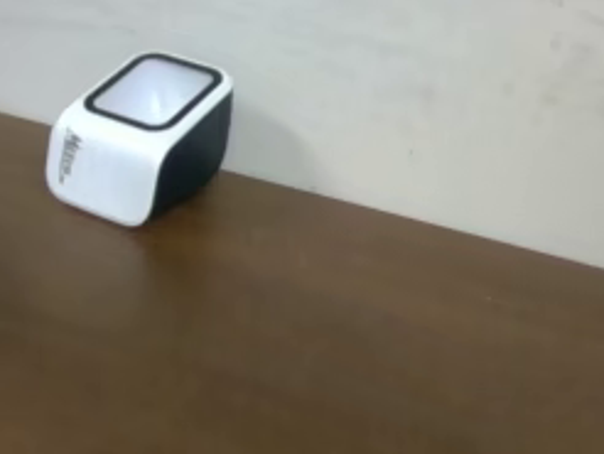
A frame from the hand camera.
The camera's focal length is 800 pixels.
Q1. Width across the white barcode scanner, please. I need it in centimeters.
A1. 11.9

Q2. What's the z-distance of the white barcode scanner from the camera (centimeters)?
A2. 52.6

